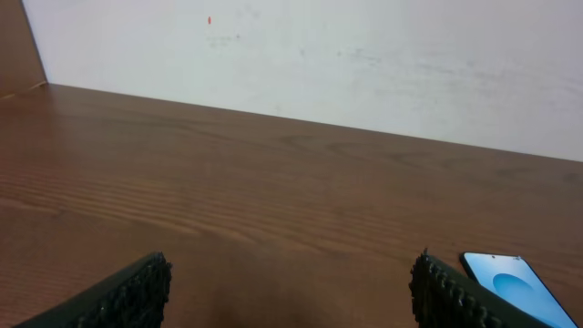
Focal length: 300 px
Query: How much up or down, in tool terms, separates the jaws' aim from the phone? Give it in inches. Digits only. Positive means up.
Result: -6.7
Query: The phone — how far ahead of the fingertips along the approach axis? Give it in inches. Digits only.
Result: 6.3
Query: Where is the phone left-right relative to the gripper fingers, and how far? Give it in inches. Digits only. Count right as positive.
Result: +8.9
